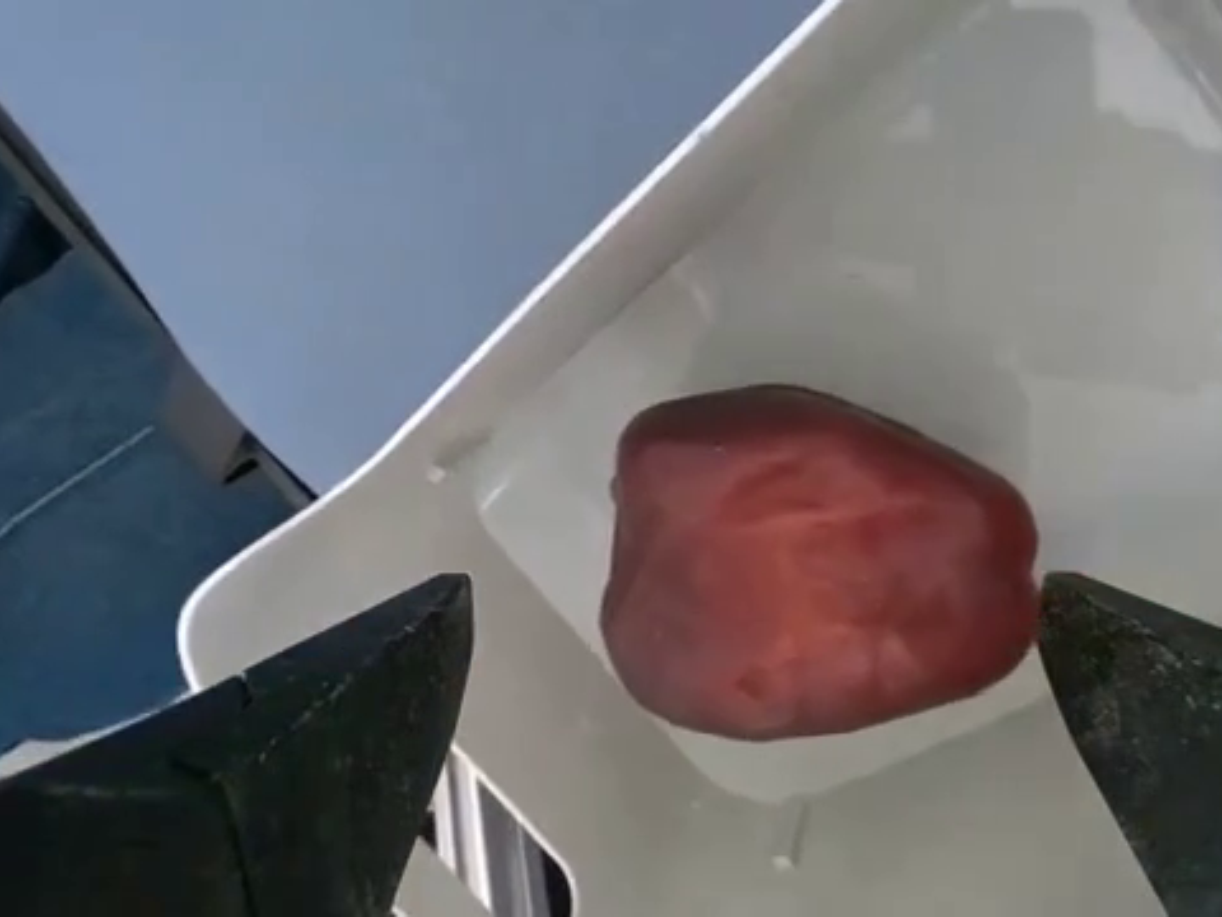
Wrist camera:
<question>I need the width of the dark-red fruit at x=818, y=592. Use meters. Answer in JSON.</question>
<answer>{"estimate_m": 0.069}</answer>
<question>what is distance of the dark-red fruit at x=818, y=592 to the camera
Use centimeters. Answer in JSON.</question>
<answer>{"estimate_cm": 12.2}</answer>
